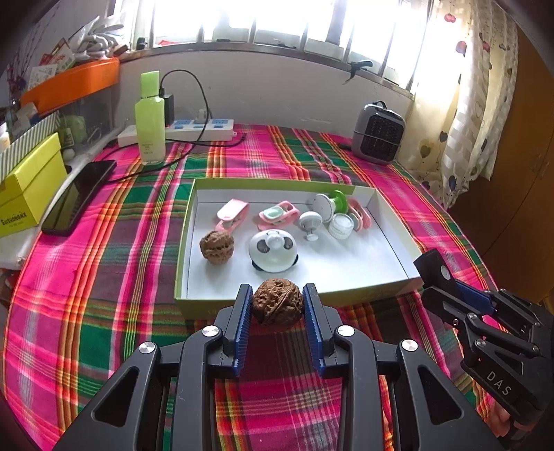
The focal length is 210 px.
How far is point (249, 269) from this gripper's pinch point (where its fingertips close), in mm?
68

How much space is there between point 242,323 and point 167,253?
14.1 centimetres

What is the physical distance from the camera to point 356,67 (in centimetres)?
46.3

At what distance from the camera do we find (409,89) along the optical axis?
1.721 feet

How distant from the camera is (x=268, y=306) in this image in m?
0.103

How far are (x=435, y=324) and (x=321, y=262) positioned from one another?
0.515 feet

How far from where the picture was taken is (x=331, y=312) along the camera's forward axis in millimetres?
92

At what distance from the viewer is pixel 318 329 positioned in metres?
0.081

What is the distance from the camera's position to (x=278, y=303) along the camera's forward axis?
0.103m

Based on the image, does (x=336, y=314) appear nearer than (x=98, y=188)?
Yes

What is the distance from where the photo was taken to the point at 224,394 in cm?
11.7

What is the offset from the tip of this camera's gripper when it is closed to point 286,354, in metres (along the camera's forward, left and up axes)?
(0.016, -0.007, -0.057)

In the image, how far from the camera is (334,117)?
1.899 feet

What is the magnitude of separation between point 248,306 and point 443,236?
371 millimetres

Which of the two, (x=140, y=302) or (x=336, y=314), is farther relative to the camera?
(x=140, y=302)

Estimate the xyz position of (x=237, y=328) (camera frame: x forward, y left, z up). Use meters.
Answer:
(0.081, 0.016, -0.038)

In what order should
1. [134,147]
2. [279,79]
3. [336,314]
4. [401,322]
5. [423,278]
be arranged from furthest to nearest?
1. [279,79]
2. [134,147]
3. [401,322]
4. [423,278]
5. [336,314]

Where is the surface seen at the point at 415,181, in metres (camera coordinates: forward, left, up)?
(0.438, -0.344, 0.134)

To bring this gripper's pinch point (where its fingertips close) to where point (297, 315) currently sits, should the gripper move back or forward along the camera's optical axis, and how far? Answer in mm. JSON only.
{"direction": "back", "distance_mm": 24}

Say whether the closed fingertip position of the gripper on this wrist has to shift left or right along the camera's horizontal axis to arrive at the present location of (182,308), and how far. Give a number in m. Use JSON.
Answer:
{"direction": "left", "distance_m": 0.067}

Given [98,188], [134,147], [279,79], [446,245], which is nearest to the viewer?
[98,188]

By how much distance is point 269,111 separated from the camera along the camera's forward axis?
53.8 cm

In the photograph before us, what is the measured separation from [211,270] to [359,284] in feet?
0.480

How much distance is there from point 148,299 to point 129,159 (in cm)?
29.1

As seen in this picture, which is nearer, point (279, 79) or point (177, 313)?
point (177, 313)

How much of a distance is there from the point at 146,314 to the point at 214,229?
112mm

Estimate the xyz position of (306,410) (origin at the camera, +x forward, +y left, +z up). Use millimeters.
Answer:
(116, -21, -127)
